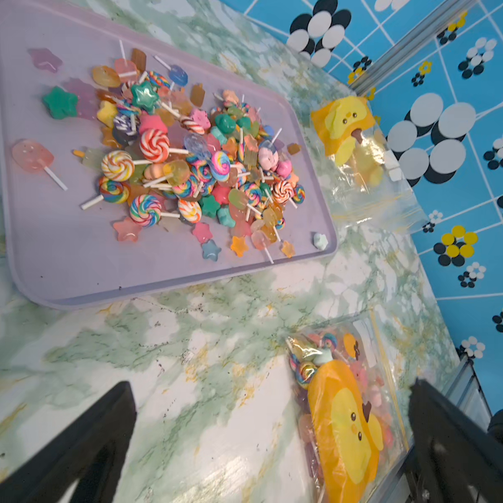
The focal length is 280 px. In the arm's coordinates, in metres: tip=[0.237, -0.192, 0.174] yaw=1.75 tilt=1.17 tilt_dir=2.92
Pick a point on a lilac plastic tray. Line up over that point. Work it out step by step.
Lilac plastic tray: at (73, 268)
Where the gripper would land: (114, 408)
Error right in the picture ≈ -0.053 m
Error up in the picture ≈ 0.084 m
Picture right, in the arm's axes = (cos(yaw), sin(yaw)) = (cos(1.75), sin(1.75)) = (-0.178, 0.984)
Picture up, in the arm's axes = (-sin(yaw), cos(yaw)) = (-0.984, -0.178)
Move = error right × picture right + error up × picture up = -0.053 × (-0.178, 0.984) + 0.084 × (-0.984, -0.178) = (-0.073, -0.067) m
Target = tip + move = (0.237, -0.192) + (-0.073, -0.067) = (0.164, -0.259) m
Length of the move = √((-0.073)² + (-0.067)²) = 0.099 m
Lined up before moving (within 0.02 m)? 0.099 ≥ 0.02, so no
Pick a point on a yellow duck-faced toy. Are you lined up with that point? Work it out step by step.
Yellow duck-faced toy: at (346, 426)
Where the gripper would land: (114, 408)
Error right in the picture ≈ 0.227 m
Error up in the picture ≈ -0.015 m
Picture right, in the arm's axes = (cos(yaw), sin(yaw)) = (cos(1.75), sin(1.75)) = (-0.178, 0.984)
Picture up, in the arm's axes = (-sin(yaw), cos(yaw)) = (-0.984, -0.178)
Move = error right × picture right + error up × picture up = 0.227 × (-0.178, 0.984) + (-0.015) × (-0.984, -0.178) = (-0.026, 0.226) m
Target = tip + move = (0.237, -0.192) + (-0.026, 0.226) = (0.211, 0.034) m
Length of the move = √((-0.026)² + 0.226²) = 0.227 m
Lined up (within 0.02 m)? 0.227 ≥ 0.02, so no
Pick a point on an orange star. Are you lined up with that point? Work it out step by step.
Orange star: at (237, 245)
Where the gripper would land: (114, 408)
Error right in the picture ≈ 0.088 m
Error up in the picture ≈ 0.151 m
Picture right, in the arm's axes = (cos(yaw), sin(yaw)) = (cos(1.75), sin(1.75)) = (-0.178, 0.984)
Picture up, in the arm's axes = (-sin(yaw), cos(yaw)) = (-0.984, -0.178)
Move = error right × picture right + error up × picture up = 0.088 × (-0.178, 0.984) + 0.151 × (-0.984, -0.178) = (-0.164, 0.060) m
Target = tip + move = (0.237, -0.192) + (-0.164, 0.060) = (0.073, -0.132) m
Length of the move = √((-0.164)² + 0.060²) = 0.175 m
Lined up (within 0.02 m)? 0.175 ≥ 0.02, so no
